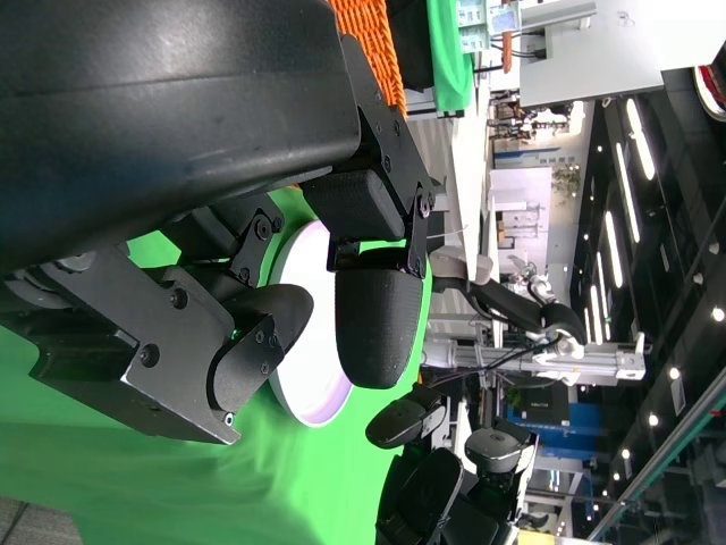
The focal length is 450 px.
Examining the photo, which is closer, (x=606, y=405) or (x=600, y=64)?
(x=600, y=64)

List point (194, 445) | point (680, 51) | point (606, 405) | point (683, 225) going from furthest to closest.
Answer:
point (606, 405)
point (683, 225)
point (680, 51)
point (194, 445)

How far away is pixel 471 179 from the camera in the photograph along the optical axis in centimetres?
132.6

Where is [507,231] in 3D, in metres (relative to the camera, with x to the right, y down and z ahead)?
(1.701, -0.529, 5.509)

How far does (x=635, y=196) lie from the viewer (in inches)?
196.26

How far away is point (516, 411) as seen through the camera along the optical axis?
10.445 feet

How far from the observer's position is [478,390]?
3.252 meters

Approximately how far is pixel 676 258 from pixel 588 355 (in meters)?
3.342

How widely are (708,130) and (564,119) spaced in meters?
1.326

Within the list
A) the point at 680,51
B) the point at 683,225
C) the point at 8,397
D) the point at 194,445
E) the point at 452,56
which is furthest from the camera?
the point at 683,225

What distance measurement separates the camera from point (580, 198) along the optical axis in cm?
512.9

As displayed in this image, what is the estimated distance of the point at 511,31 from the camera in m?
0.885

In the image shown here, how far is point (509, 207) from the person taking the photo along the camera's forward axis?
17.446 feet

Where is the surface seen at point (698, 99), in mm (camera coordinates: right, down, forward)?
(3255, -1731, 4349)

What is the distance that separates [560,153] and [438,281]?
12.142 ft

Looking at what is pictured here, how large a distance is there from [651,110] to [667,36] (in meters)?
3.596

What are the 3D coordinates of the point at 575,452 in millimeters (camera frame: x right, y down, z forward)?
(2643, 2301, 5664)

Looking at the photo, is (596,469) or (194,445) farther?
(596,469)

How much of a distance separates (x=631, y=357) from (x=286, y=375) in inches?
99.73

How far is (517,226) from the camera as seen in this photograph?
5433 mm

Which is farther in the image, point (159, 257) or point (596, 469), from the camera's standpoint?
point (596, 469)

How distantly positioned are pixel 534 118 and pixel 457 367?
3.169 m

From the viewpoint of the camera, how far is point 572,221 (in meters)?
5.299
